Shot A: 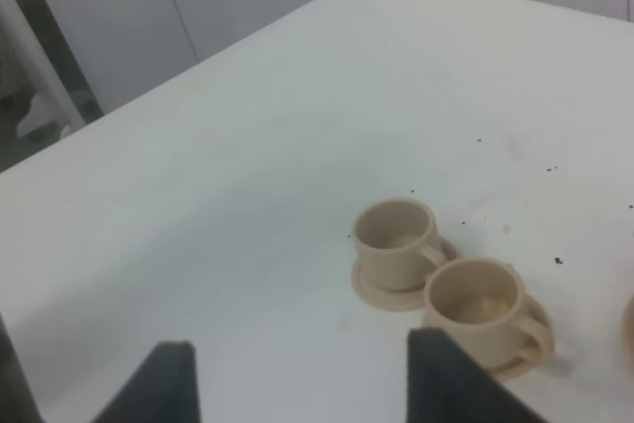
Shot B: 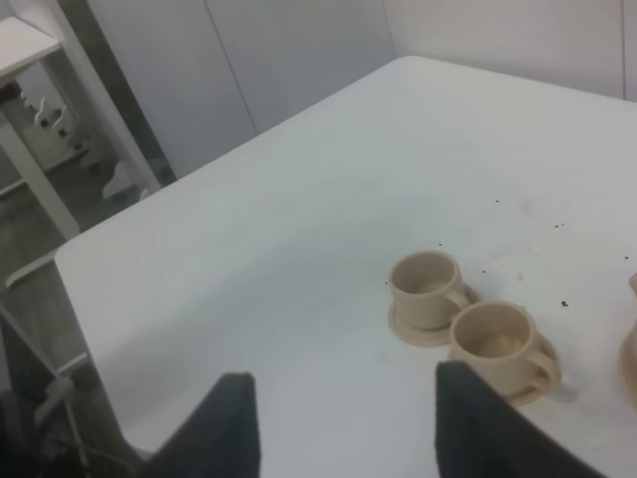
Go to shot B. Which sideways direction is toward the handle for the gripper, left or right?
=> right
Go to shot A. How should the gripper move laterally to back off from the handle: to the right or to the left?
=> left
